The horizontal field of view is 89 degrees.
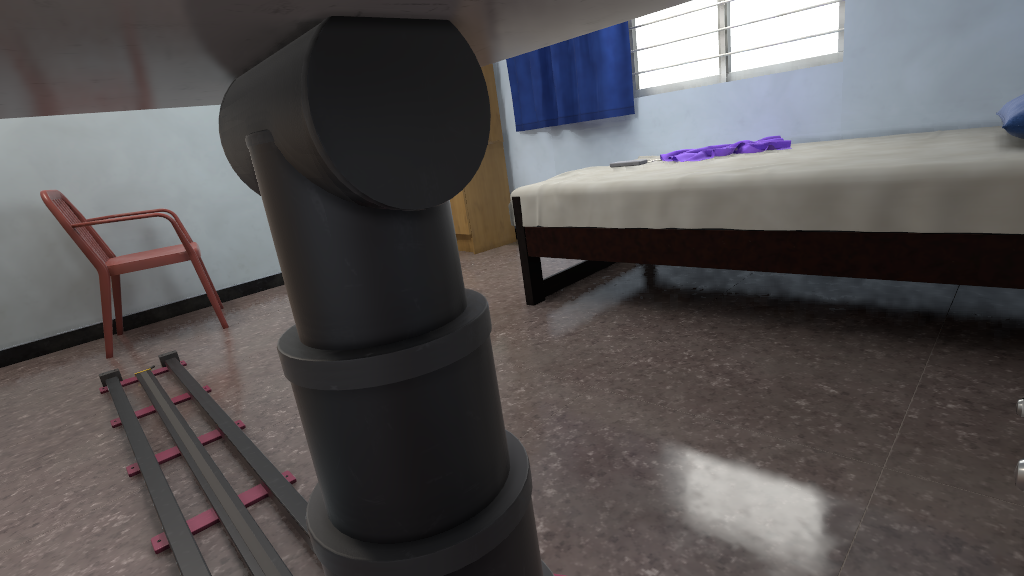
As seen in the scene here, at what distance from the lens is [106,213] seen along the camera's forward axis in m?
2.96

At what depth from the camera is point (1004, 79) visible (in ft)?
6.65

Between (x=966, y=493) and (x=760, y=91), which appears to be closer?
(x=966, y=493)

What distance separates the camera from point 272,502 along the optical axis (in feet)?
4.22

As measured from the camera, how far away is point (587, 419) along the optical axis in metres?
1.45

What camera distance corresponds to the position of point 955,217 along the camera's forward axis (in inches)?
53.00

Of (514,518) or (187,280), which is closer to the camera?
(514,518)

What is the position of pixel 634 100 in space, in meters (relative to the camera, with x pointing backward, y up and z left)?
(-3.106, 1.108, -0.724)

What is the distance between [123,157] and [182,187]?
12.70 inches

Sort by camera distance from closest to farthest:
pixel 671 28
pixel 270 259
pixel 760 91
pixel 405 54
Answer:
pixel 405 54 → pixel 760 91 → pixel 671 28 → pixel 270 259

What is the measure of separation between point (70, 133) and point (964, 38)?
4218mm

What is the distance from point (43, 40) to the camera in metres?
0.18

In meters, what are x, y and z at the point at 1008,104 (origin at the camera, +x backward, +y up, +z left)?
(-1.690, 0.590, -1.596)

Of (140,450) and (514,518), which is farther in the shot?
(140,450)

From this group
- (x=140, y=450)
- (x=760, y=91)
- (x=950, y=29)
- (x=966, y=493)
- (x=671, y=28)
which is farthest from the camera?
(x=671, y=28)

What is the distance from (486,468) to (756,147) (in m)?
2.46

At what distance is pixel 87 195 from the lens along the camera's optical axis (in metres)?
2.89

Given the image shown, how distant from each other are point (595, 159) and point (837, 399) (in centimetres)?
234.6

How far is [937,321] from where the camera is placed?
5.690 ft

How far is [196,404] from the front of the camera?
1.89 m

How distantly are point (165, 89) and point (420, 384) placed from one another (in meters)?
0.23

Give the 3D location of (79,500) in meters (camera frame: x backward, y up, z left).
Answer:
(-1.415, -0.572, 1.164)

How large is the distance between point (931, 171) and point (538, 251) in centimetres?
139.5
